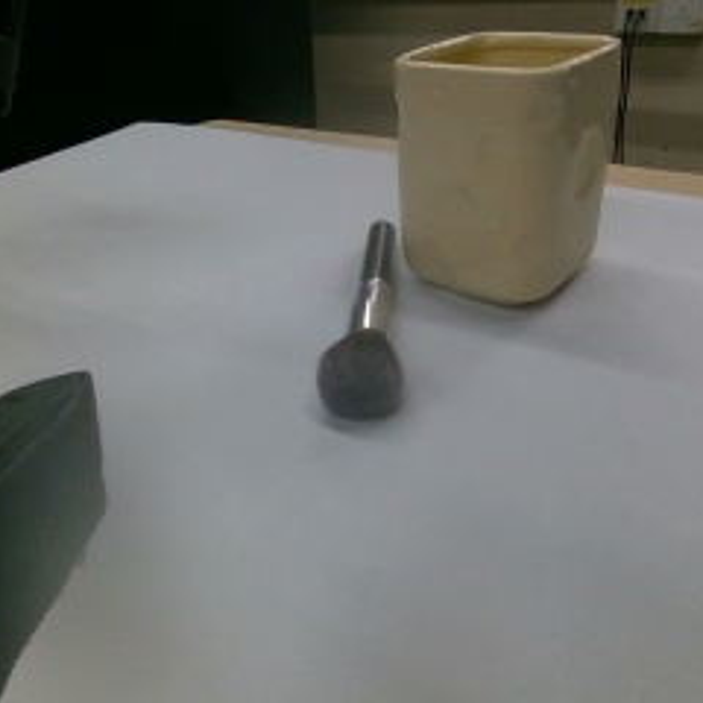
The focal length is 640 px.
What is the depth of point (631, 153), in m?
1.441
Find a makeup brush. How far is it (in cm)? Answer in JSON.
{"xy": [358, 370], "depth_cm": 23.9}
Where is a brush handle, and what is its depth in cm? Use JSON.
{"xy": [376, 300], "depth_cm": 29.1}
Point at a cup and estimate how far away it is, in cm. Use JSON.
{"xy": [505, 95], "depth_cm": 24.8}
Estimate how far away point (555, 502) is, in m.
0.206
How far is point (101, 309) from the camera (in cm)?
34.4
